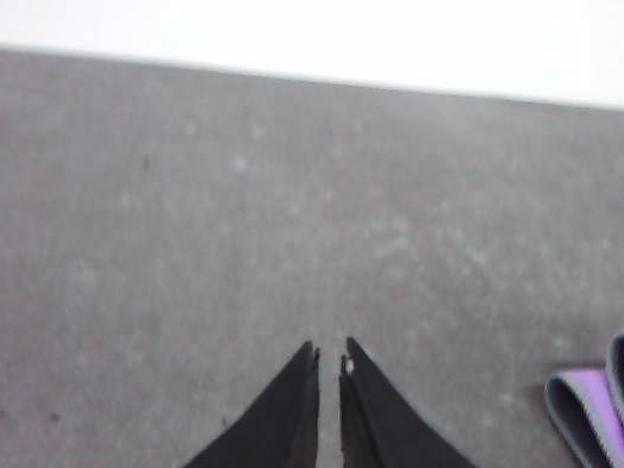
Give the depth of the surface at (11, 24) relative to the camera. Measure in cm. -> 65.1
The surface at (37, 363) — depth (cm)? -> 26.9
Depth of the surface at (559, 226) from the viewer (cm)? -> 46.0
